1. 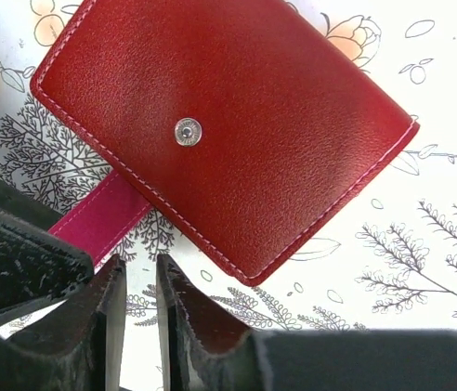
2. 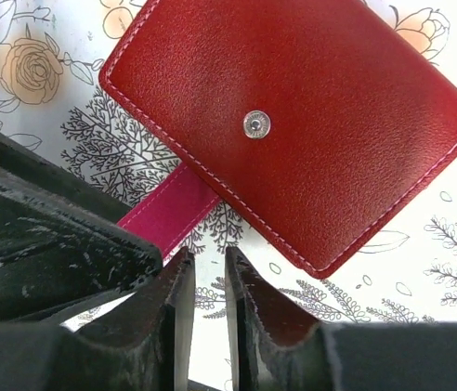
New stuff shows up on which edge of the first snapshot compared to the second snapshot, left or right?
Right
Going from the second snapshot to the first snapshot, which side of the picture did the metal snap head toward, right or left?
Left
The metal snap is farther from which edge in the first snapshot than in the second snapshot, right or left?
Right
